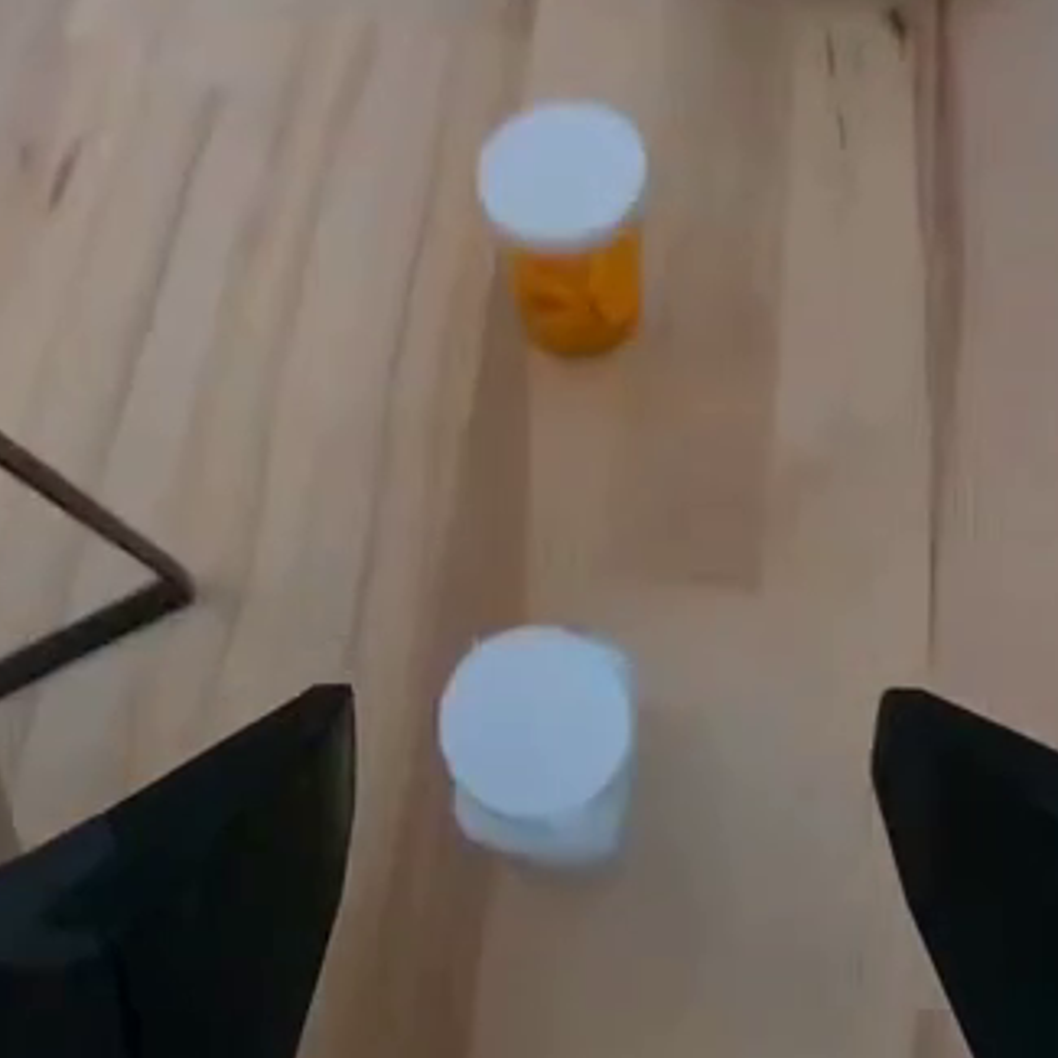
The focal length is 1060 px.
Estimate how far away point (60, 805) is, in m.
0.302
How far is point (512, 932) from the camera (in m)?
0.277
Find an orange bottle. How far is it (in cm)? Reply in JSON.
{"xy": [568, 161], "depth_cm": 27.4}
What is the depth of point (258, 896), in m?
0.077
